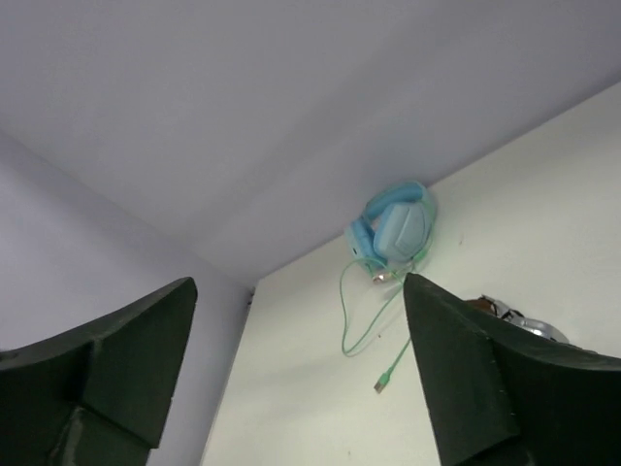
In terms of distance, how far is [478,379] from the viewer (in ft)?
0.277

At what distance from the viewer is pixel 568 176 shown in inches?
22.49

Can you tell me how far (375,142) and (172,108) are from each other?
42.0 centimetres

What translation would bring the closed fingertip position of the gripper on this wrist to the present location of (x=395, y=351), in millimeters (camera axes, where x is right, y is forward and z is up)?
(139, 467, -167)

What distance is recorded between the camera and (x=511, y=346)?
7.9cm

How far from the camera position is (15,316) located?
760mm

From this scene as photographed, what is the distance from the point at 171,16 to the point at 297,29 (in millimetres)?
222

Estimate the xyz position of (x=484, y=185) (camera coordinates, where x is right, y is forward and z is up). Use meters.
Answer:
(0.311, 0.689, 0.090)

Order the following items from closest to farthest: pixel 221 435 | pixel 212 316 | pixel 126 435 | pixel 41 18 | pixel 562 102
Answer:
pixel 126 435 → pixel 562 102 → pixel 41 18 → pixel 221 435 → pixel 212 316

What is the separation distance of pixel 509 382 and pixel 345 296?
73.2 centimetres

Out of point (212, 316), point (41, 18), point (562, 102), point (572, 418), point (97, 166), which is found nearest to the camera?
point (572, 418)

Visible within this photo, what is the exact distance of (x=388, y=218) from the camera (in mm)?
685

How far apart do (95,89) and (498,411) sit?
3.021ft

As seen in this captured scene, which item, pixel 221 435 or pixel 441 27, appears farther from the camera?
pixel 221 435

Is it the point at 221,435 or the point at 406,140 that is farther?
the point at 221,435

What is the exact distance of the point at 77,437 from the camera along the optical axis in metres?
0.076

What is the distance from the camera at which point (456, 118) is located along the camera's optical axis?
0.701m

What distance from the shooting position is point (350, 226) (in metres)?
0.767

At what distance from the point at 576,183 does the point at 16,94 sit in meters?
1.087

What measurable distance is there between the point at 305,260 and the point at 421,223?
405 mm

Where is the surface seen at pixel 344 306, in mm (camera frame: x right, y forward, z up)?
(66, 778, -143)

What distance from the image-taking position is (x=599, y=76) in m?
0.609

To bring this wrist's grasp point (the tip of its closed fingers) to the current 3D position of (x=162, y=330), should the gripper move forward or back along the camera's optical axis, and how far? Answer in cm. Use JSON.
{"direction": "back", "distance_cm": 3.2}

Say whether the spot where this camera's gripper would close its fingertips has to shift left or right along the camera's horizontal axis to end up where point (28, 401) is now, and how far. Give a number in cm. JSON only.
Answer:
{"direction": "left", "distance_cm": 4.2}

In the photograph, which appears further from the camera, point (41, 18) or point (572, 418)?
point (41, 18)

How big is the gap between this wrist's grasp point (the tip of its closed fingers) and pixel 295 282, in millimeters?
840

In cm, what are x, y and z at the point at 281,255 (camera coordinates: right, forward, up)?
(-8.5, 106.5, -5.5)
